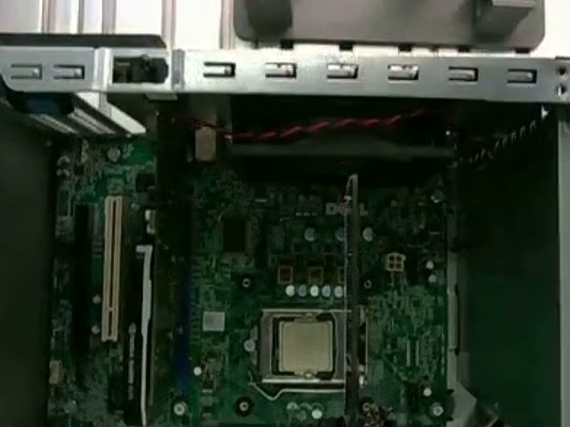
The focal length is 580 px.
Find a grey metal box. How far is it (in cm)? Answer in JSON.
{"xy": [537, 325], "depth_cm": 24.2}
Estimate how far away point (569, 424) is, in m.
0.218
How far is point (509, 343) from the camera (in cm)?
27.6
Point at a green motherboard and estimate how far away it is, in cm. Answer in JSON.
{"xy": [254, 354], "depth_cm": 35.3}
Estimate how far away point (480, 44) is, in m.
0.384
